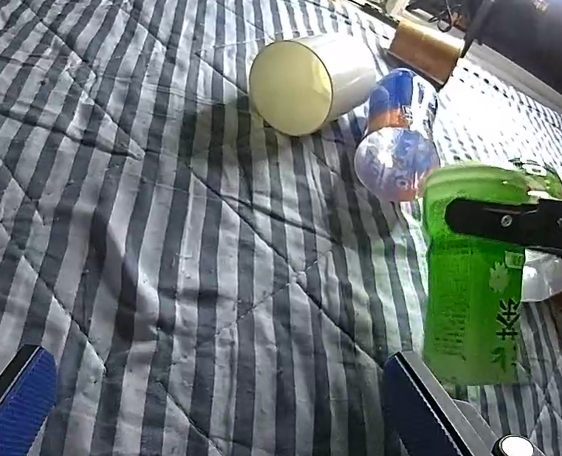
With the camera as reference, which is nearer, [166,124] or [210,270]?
[210,270]

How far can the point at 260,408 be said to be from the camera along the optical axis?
8.19 inches

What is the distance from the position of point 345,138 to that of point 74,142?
21.8 centimetres

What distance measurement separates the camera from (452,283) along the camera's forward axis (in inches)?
8.84

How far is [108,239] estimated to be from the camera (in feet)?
0.74

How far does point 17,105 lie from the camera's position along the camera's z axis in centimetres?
25.5

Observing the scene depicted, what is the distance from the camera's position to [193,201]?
0.878ft

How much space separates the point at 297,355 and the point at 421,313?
0.10 metres

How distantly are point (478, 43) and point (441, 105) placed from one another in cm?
40.2

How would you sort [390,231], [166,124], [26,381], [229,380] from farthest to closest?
[390,231] → [166,124] → [229,380] → [26,381]

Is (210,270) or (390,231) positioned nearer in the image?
(210,270)

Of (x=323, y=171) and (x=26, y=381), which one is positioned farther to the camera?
(x=323, y=171)

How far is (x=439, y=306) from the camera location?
23.0 cm

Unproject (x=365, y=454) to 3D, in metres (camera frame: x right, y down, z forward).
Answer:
(0.047, 0.117, 0.214)

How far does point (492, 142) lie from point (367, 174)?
270mm

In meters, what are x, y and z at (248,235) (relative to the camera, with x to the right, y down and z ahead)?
(-0.019, 0.005, 0.268)

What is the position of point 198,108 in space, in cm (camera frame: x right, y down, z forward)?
(-5.9, -8.8, 32.1)

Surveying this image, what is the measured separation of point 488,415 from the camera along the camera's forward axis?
259mm

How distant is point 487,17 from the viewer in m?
0.62

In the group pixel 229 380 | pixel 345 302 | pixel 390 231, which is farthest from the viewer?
pixel 390 231

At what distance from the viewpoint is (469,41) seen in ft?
2.12

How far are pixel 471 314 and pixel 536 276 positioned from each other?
141mm

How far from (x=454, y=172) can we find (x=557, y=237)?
0.09m
